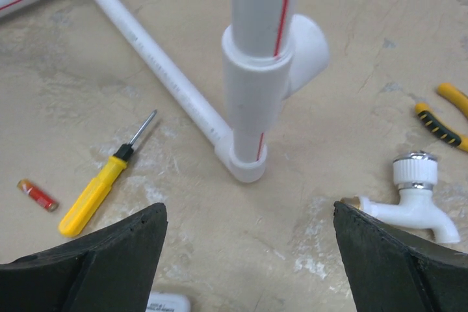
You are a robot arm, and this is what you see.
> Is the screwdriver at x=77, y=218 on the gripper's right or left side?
Left.
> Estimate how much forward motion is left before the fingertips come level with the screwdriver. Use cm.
About 5.2cm.
